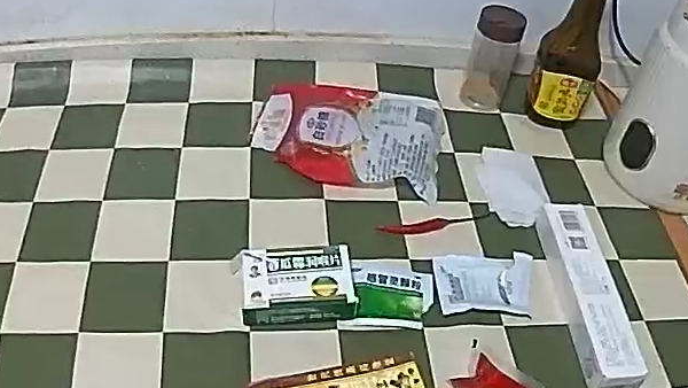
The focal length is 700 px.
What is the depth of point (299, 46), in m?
0.829
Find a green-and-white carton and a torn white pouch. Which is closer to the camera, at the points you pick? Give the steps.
Green-and-white carton: pixel (299, 285), depth ≈ 60.3 cm
Torn white pouch: pixel (483, 285), depth ≈ 67.7 cm
Comparison: 60.3 < 67.7
Closer: green-and-white carton
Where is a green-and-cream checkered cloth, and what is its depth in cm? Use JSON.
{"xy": [69, 334], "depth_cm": 54.5}
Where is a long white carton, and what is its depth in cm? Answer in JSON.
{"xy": [591, 297], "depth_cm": 65.5}
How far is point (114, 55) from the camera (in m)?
0.758
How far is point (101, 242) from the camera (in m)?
0.614
